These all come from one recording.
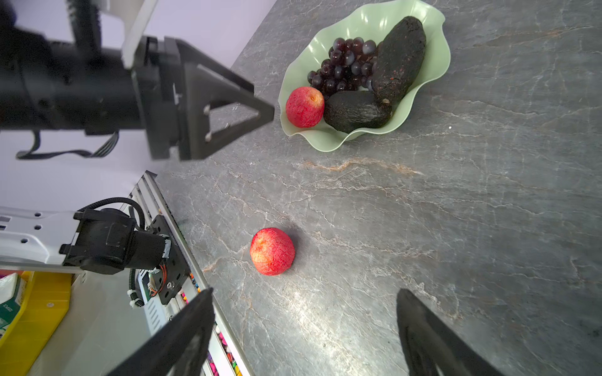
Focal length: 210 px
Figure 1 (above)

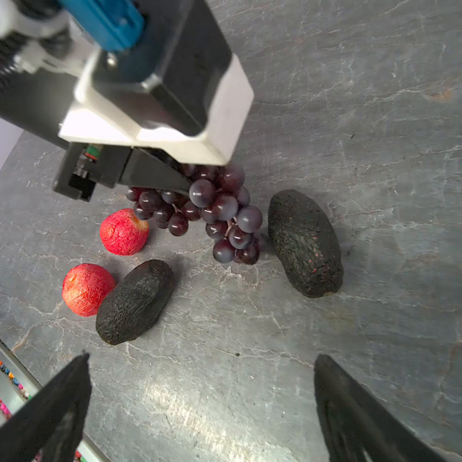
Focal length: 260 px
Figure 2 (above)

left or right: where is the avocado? left
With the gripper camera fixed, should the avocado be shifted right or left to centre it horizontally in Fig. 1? left
